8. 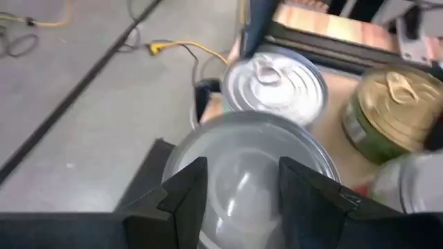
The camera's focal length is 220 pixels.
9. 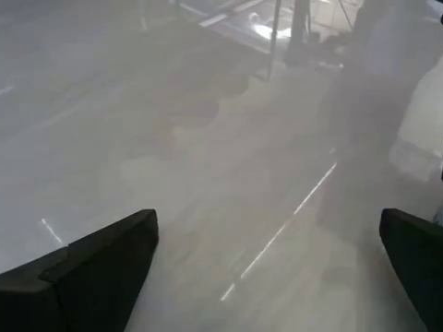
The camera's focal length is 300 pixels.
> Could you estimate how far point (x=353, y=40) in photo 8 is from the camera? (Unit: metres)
0.460 metres.
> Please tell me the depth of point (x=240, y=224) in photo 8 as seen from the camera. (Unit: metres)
0.096 metres.
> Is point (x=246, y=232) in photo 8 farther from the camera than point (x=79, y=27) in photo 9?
No.
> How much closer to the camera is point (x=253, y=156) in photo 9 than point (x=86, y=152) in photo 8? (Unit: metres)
1.058 metres.
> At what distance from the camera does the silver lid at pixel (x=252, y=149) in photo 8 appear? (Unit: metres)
0.110 metres.
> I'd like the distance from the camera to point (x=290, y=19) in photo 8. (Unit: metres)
0.492 metres.
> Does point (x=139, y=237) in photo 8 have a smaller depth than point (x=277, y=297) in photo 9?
Yes.
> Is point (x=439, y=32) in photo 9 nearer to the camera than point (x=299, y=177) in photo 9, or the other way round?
Point (x=299, y=177) in photo 9.
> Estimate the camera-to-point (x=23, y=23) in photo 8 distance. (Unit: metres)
1.754 metres.
